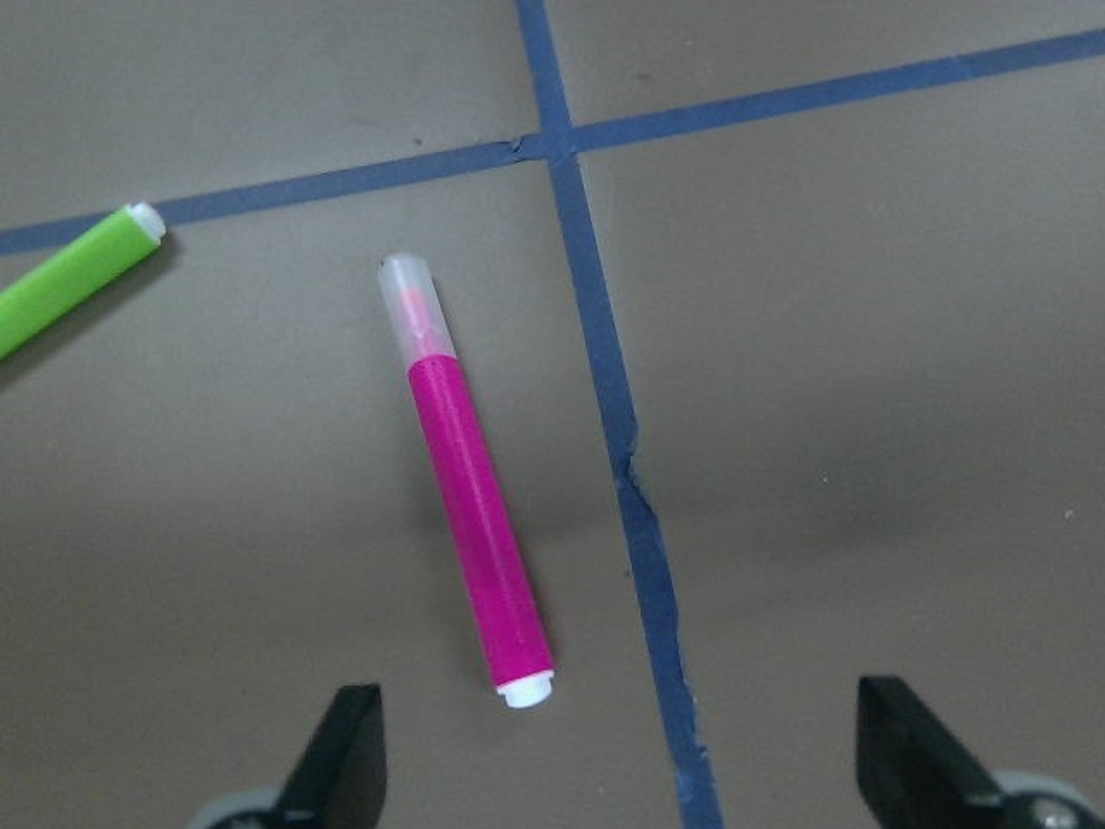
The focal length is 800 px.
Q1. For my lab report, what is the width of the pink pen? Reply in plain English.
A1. Probably around 0.016 meters.

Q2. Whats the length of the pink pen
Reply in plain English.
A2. My estimate is 0.138 meters.

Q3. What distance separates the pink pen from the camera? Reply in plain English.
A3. Depth: 0.210 meters.

